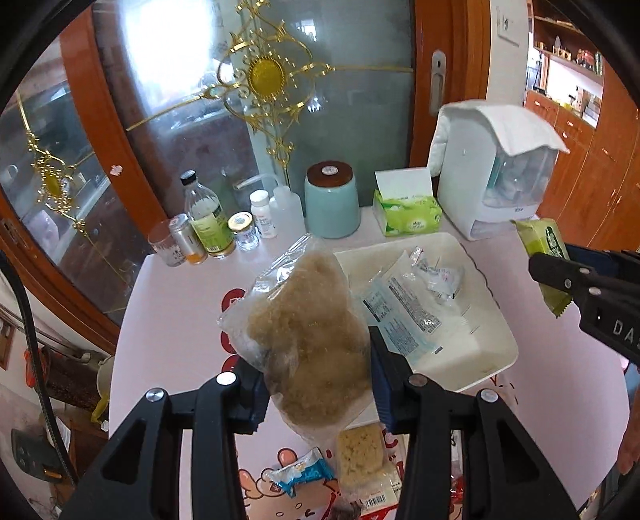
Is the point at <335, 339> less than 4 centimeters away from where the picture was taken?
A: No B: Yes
A
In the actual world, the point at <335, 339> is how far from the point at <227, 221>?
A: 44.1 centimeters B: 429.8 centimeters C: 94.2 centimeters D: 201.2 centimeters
A
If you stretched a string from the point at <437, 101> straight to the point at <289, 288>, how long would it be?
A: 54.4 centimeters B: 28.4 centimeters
A
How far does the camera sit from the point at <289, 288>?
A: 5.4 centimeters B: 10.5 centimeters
B
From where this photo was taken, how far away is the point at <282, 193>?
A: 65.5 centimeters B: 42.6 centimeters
B
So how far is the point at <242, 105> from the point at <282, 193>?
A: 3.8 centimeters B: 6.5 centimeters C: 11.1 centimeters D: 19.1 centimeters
D
